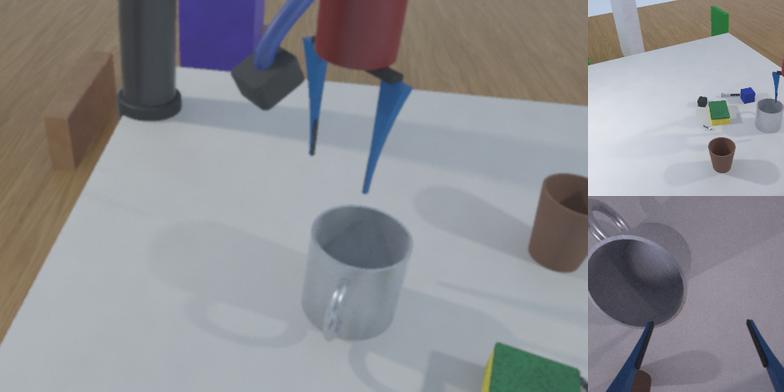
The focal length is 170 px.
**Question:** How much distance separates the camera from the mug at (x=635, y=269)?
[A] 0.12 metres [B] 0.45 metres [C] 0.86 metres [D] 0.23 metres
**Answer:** [D]

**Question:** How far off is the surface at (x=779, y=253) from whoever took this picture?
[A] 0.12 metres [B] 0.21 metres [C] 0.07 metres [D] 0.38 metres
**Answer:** [B]

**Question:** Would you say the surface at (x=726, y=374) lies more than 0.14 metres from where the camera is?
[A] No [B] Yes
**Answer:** [B]

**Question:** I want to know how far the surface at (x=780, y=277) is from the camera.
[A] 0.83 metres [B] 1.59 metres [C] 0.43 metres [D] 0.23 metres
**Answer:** [D]

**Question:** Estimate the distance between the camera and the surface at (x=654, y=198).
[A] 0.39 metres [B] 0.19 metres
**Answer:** [B]

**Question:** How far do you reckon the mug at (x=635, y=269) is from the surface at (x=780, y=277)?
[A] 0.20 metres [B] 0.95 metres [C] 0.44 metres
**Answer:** [A]

